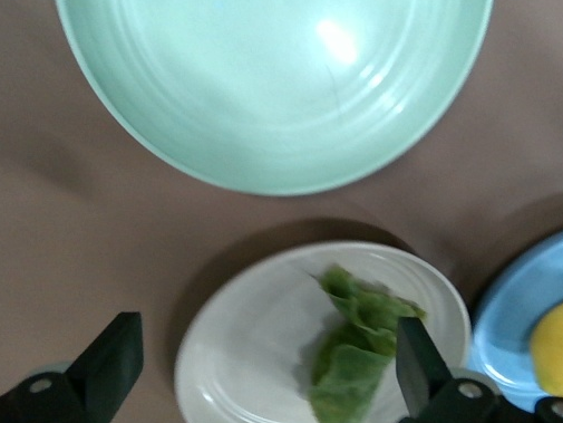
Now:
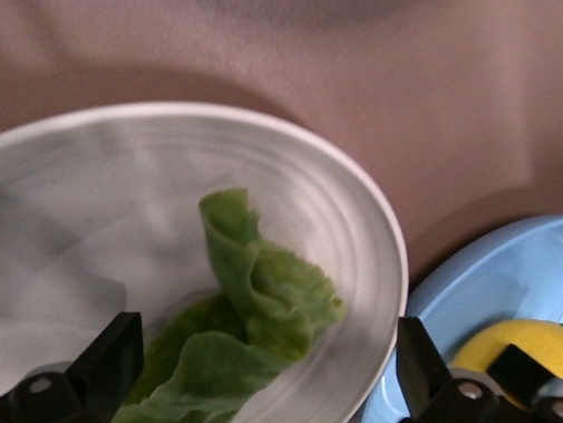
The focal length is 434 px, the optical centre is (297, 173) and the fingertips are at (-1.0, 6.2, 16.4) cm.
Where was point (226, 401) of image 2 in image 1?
[364, 380]
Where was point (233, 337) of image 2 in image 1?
[355, 347]
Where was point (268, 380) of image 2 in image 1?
[383, 367]
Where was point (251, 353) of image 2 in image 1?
[367, 354]
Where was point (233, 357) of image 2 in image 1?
[359, 357]
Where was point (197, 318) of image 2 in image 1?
[338, 337]
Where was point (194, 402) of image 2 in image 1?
[347, 382]
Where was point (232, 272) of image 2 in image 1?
[348, 312]
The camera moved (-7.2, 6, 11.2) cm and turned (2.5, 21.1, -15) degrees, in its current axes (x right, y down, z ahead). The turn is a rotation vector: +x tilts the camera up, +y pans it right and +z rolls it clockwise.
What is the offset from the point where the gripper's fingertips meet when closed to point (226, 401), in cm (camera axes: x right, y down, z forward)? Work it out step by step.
Same point in image 1: (364, 380)
Lens distortion: small
Corrected for the turn = (364, 380) rotated by (-2.5, -21.1, 15) degrees = (141, 401)
Disparity in x = 141 - 226 = -85 px
Pixels from centre = 141 - 297 = -156 px
Depth = (focal length * move right - pixels from centre * move ahead) / disparity = (434 * (-7.2) - (-156) * 11.2) / (-85) = (-3124.8 - (-1747.2)) / (-85) = -1377.6 / (-85) = 16.2 cm
Right of the camera = (x - centre x) * depth / focal length = (226 - 297) * 16.2 / 434 = -2.7 cm
Down from the camera = (y - centre y) * depth / focal length = (401 - 173) * 16.2 / 434 = 8.5 cm
Offset = (right, down, depth) - fingertips = (-2.7, 8.5, 16.2) - (-1.0, 6.2, 16.4) = (-1.7, 2.3, -0.2) cm
Would the fingertips close on that exact spot? no
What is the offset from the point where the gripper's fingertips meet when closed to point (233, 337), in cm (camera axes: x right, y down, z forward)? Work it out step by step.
Same point in image 1: (355, 347)
Lens distortion: small
Corrected for the turn = (355, 347) rotated by (-2.5, -21.1, 15) degrees = (141, 365)
Disparity in x = 141 - 233 = -92 px
Pixels from centre = 141 - 297 = -156 px
Depth = (focal length * move right - pixels from centre * move ahead) / disparity = (434 * (-7.2) - (-156) * 11.2) / (-92) = (-3124.8 - (-1747.2)) / (-92) = -1377.6 / (-92) = 15.0 cm
Right of the camera = (x - centre x) * depth / focal length = (233 - 297) * 15.0 / 434 = -2.2 cm
Down from the camera = (y - centre y) * depth / focal length = (337 - 173) * 15.0 / 434 = 5.7 cm
Offset = (right, down, depth) - fingertips = (-2.2, 5.7, 15.0) - (-1.0, 6.2, 16.4) = (-1.2, -0.5, -1.4) cm
Would the fingertips close on that exact spot? yes
